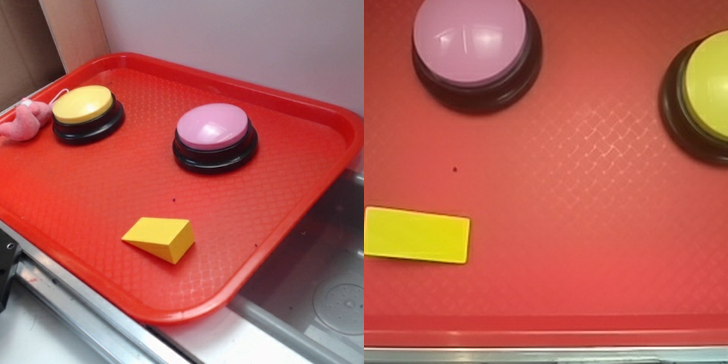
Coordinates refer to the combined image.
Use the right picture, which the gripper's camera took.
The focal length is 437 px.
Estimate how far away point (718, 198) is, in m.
0.285
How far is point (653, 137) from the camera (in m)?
0.287
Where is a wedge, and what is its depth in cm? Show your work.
Position in the image: (416, 234)
Edges: (413, 260), (418, 213)
Size in pixels = sqrt((418 - 413)^2 + (260 - 213)^2) = 47 px
Actual size ≈ 3.0 cm
Distance from the camera = focal length * actual size / size in pixels = 437 * 3.0 / 47 = 27.9 cm
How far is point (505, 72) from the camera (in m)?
0.267
